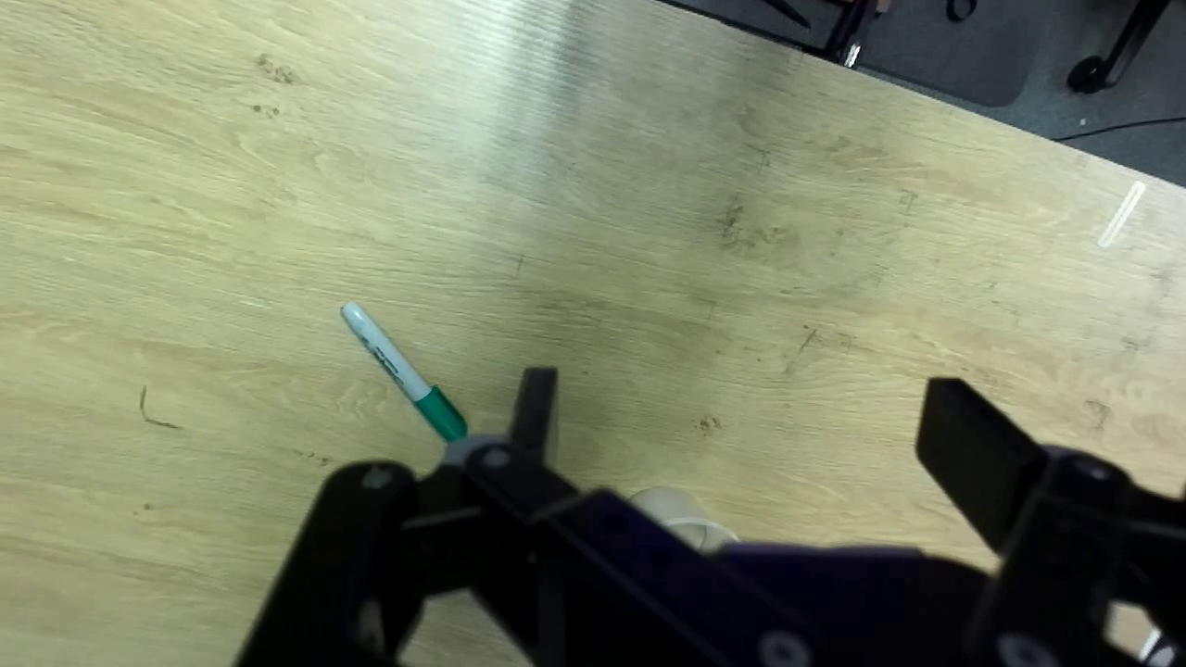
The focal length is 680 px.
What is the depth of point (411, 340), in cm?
51.7
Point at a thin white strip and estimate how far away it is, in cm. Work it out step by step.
Pixel: (1121, 214)
Edge pixels: (1103, 246), (1142, 182)
Size in the image = √((1142 − 1103)² + (246 − 182)²) = 75 px
Physical size ≈ 5.9 cm
Depth = focal length × physical size / size in the image = 680 × 5.9 / 75 = 53.5 cm
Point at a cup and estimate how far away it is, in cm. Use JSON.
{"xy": [670, 505], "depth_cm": 55.1}
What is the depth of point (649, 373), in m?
0.549
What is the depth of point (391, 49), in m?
0.460
